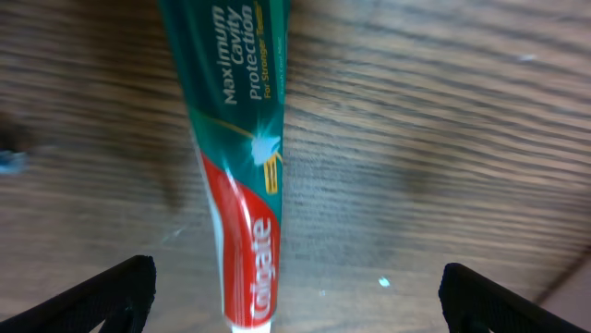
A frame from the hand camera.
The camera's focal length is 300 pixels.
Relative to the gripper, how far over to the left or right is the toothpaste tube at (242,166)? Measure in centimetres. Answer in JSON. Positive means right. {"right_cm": -1.3}
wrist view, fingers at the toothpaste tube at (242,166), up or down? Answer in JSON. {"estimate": "up"}
